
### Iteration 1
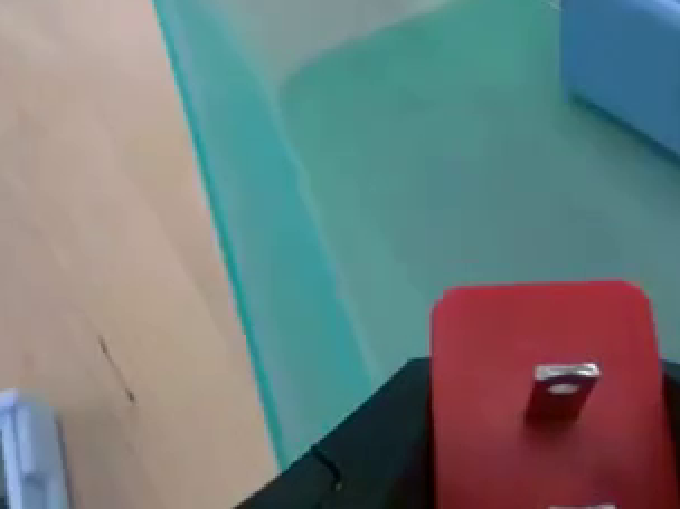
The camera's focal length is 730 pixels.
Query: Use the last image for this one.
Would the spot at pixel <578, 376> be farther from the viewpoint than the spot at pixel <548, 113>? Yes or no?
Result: No.

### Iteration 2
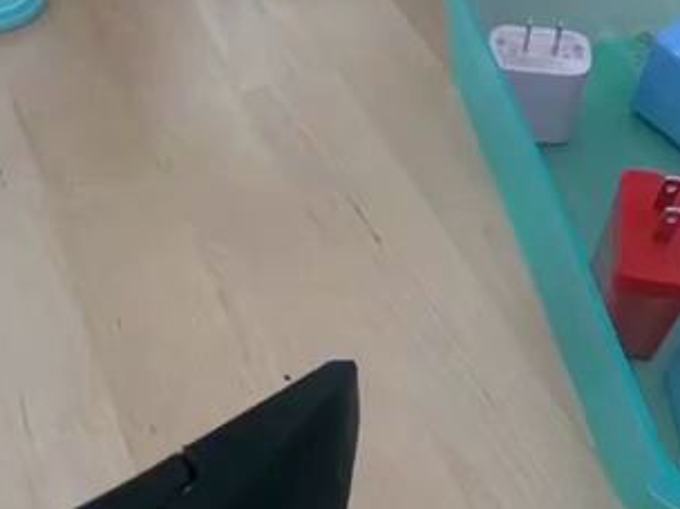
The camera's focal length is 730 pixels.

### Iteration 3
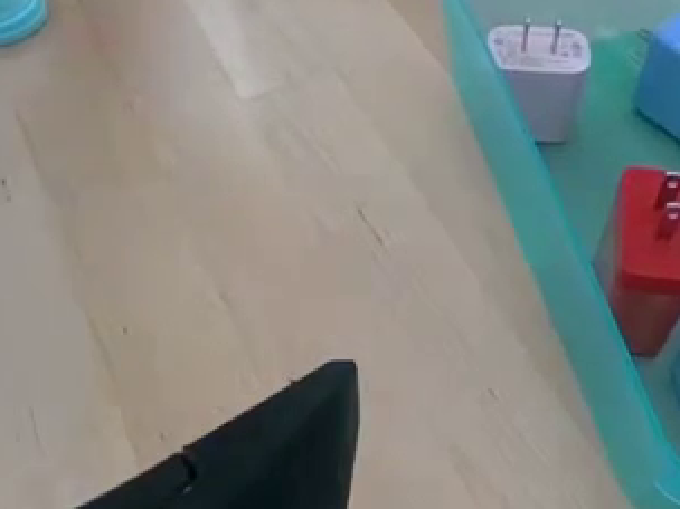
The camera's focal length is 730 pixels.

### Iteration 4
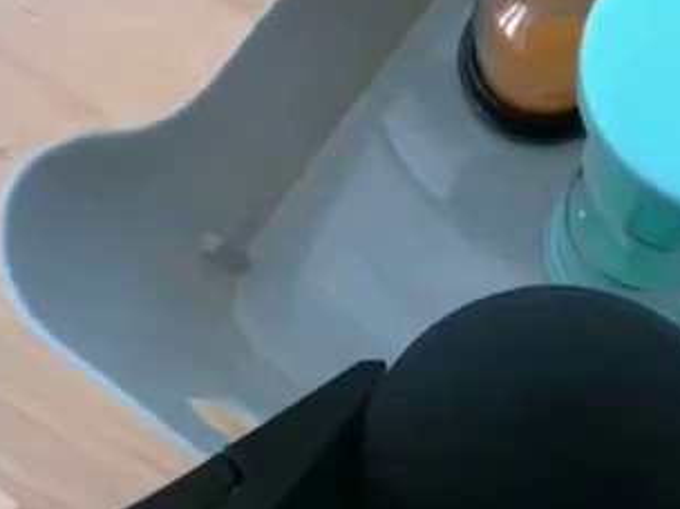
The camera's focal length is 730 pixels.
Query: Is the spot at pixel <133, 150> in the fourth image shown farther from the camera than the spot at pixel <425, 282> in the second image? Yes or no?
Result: No.

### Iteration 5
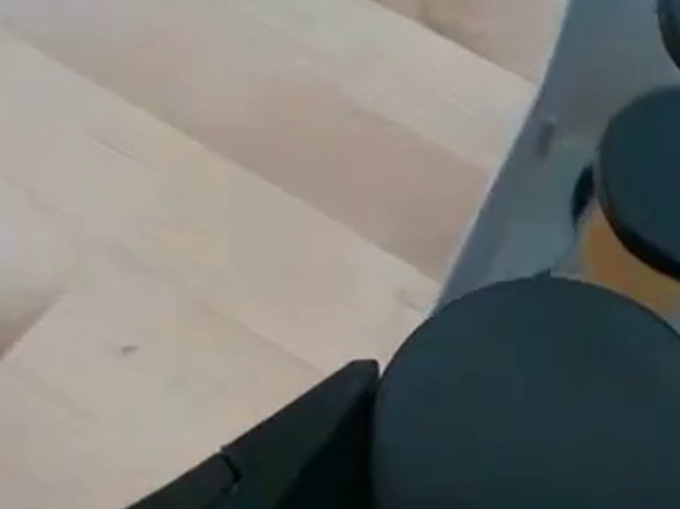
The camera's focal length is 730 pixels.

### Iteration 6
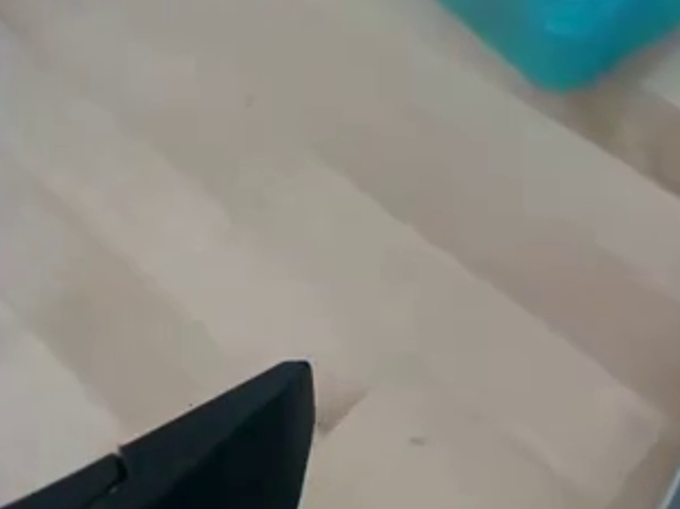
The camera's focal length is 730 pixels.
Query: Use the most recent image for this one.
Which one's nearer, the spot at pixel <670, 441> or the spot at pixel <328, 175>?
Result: spot at pixel <670, 441>
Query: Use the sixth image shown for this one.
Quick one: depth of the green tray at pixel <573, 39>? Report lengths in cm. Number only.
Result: 32.1
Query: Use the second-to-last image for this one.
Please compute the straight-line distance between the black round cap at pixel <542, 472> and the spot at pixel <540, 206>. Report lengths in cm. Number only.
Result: 17.4
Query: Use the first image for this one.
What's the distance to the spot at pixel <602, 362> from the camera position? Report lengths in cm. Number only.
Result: 8.4
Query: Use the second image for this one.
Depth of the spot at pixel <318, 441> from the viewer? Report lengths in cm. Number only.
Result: 8.9
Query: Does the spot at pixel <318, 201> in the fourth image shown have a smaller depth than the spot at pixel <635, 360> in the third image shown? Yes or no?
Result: Yes.
